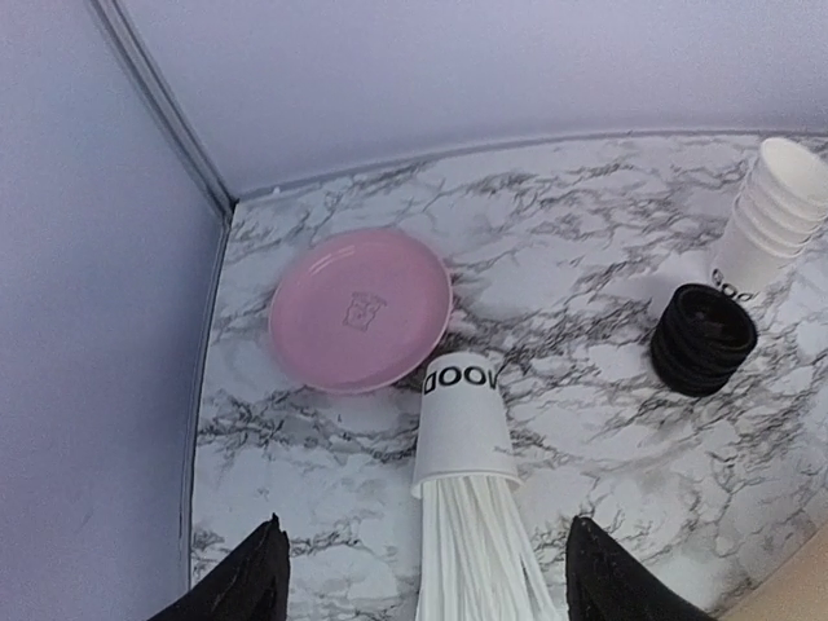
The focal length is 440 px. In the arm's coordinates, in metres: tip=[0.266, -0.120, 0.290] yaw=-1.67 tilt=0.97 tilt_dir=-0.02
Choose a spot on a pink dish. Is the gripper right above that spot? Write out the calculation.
Pink dish: at (360, 309)
Going straight down, the gripper lands at: (468, 549)
Offset right in the image ~ -0.105 m
Offset up in the image ~ 0.247 m
Image right, in the arm's axes = (cos(yaw), sin(yaw)) = (cos(-1.67), sin(-1.67)) = (-0.099, -0.995)
Image up, in the arm's axes = (-sin(yaw), cos(yaw)) = (0.995, -0.099)
Move = offset right * image right + offset up * image up = -0.105 * (-0.099, -0.995) + 0.247 * (0.995, -0.099) = (0.256, 0.080) m
Goal = tip + move = (0.266, -0.120) + (0.256, 0.080) = (0.522, -0.040) m
Length of the move = sqrt(0.256**2 + 0.080**2) = 0.268 m
Lined up (within 0.02 m)? 0.268 >= 0.02, so no
